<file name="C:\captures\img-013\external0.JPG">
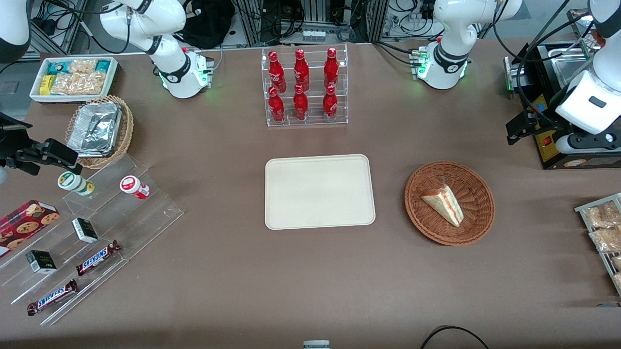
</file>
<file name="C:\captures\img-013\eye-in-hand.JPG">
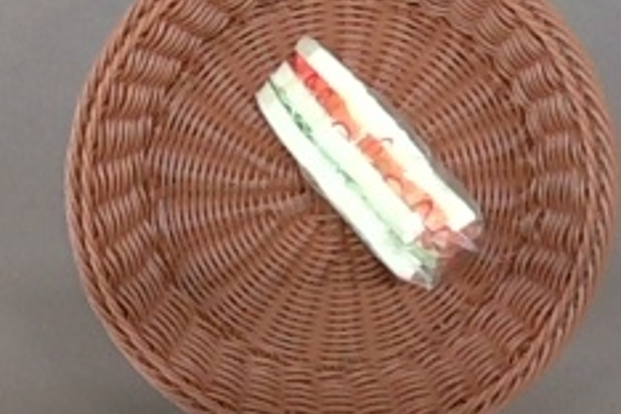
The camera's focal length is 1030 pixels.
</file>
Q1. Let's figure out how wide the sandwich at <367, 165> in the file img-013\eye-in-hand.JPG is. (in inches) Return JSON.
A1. {"result_in": 2.0}

